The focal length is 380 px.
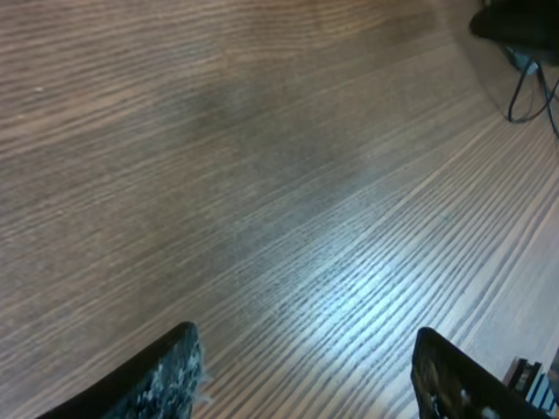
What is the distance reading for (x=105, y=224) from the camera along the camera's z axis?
0.543 ft

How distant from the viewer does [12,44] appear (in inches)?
5.99

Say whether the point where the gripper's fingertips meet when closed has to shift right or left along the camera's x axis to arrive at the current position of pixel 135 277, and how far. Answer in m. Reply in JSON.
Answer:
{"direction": "left", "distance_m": 0.070}

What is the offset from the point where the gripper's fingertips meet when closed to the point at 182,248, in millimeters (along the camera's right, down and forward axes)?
(-53, -16, 87)

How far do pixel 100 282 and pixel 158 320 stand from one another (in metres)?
0.03

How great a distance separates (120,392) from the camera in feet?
0.20

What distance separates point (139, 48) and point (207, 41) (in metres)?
0.04

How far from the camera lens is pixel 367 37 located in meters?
0.26

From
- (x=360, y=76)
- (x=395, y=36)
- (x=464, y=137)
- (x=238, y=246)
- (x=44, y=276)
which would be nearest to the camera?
(x=44, y=276)

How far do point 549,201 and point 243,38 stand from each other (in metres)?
0.41

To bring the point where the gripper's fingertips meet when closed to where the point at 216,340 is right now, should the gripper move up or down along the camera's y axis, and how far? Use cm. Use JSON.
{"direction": "down", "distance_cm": 3.0}

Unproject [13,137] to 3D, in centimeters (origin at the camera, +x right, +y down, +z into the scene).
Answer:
(-10.0, -2.7, 15.0)

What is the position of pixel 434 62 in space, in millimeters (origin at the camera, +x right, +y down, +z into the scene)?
(130, -124, 306)

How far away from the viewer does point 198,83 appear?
19.2 centimetres

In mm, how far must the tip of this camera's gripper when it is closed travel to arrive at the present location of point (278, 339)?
119

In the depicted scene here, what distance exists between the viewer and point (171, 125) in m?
0.18

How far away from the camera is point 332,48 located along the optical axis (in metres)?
0.24

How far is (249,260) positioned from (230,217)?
2.5cm

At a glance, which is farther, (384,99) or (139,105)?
(384,99)

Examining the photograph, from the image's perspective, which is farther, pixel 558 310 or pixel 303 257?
pixel 558 310

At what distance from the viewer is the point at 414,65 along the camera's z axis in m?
0.29

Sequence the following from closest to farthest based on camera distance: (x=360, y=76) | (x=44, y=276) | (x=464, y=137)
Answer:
(x=44, y=276) → (x=360, y=76) → (x=464, y=137)

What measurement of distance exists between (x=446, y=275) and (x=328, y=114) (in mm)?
165

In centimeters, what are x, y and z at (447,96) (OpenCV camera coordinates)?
(14.5, -9.8, 31.4)

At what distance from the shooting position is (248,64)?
20.9cm

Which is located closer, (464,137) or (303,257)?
(303,257)

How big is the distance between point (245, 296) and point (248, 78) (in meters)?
0.12
